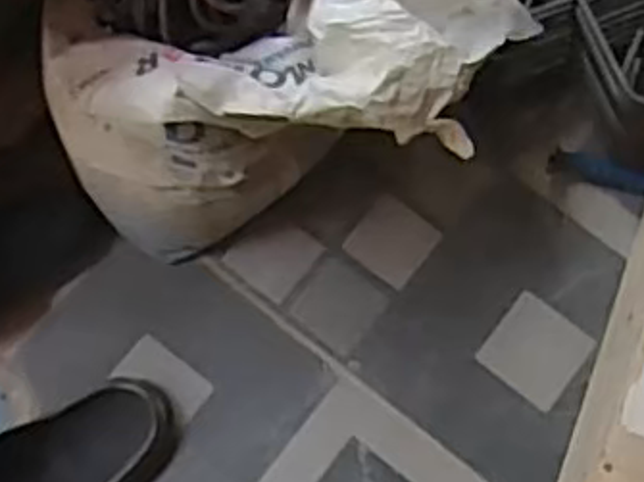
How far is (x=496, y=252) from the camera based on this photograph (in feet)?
3.682

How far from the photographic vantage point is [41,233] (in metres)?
1.107

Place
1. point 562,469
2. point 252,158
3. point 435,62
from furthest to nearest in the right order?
point 562,469 > point 252,158 > point 435,62

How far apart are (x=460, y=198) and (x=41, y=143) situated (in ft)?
1.320

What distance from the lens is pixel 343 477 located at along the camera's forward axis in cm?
107.6

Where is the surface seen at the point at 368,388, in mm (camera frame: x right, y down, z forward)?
(44, 140, 1096)

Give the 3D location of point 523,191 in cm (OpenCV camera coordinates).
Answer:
(20.0, -4.9, 112.9)

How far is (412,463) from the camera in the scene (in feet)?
3.549

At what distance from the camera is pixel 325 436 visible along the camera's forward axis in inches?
42.67

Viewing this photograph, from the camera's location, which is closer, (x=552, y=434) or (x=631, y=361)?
(x=631, y=361)

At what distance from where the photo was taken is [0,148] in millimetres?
1079

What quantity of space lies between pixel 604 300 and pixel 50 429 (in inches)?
20.87

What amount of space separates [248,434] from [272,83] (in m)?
0.362

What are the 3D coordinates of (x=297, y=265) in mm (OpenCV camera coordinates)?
(-24, 24, 1122)

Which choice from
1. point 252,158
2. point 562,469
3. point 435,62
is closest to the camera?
point 435,62

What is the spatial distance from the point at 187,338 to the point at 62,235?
15.5 centimetres

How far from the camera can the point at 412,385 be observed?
1.100 m

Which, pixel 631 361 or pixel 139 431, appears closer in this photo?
pixel 631 361

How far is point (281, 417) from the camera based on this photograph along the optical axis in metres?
1.092

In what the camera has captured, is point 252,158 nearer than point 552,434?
Yes

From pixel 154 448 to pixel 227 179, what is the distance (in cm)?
27.0

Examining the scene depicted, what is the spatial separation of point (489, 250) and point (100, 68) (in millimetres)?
424

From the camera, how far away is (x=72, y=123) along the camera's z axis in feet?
3.215
